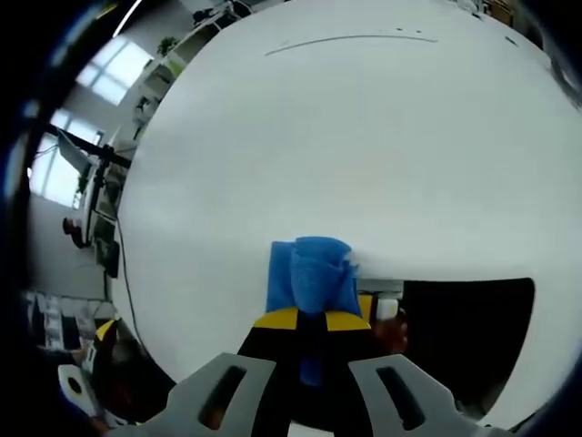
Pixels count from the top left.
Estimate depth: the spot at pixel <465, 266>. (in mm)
101 mm or so.
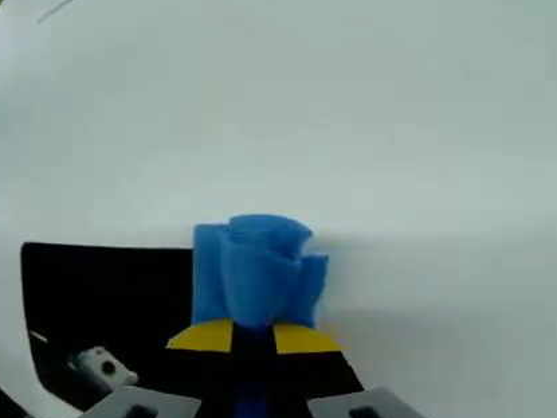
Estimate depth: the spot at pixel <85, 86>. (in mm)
199 mm or so.
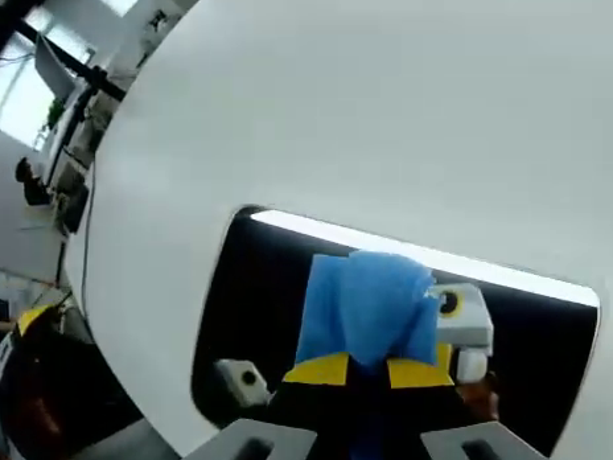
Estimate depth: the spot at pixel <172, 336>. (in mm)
205 mm or so.
